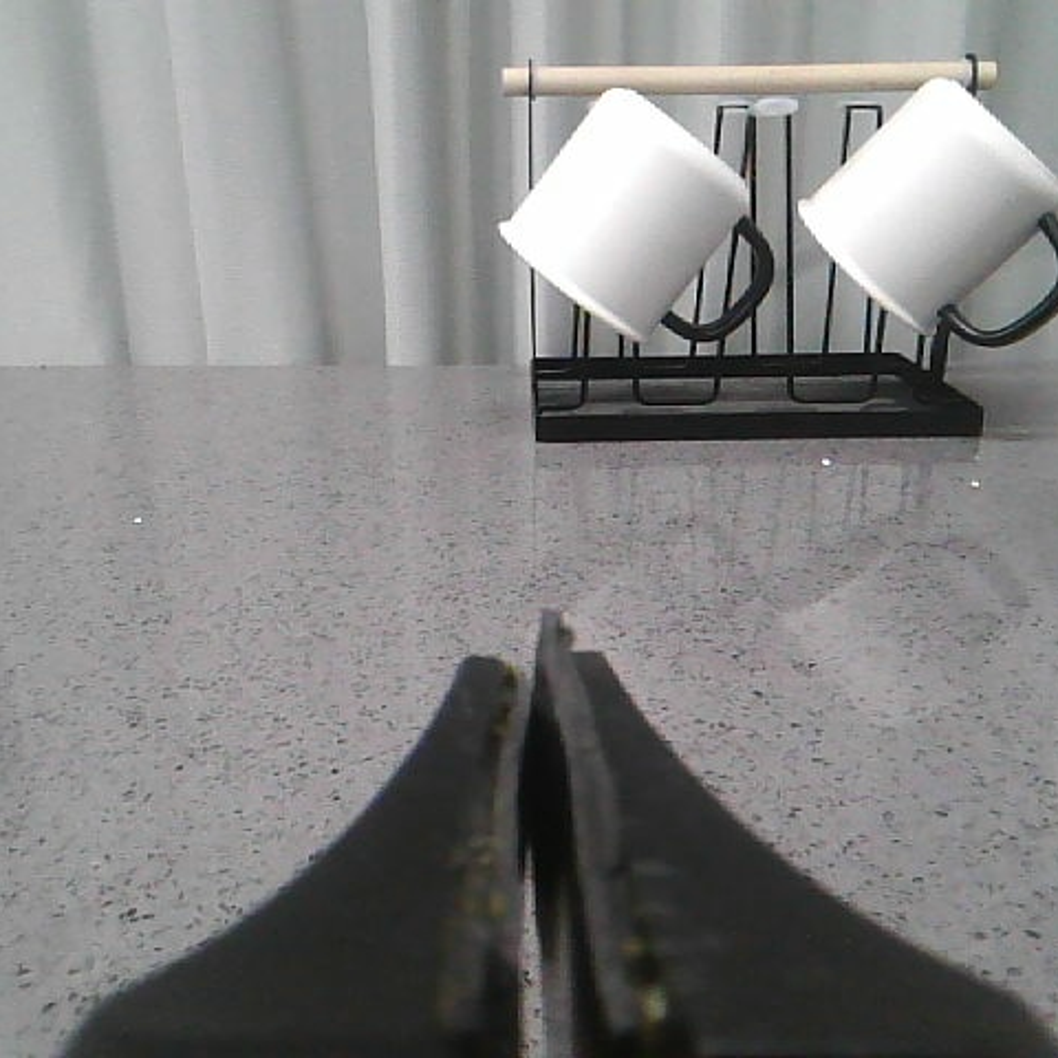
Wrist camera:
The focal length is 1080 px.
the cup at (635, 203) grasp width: 9 cm.
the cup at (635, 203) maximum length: 12 cm.
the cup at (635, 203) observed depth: 48 cm.
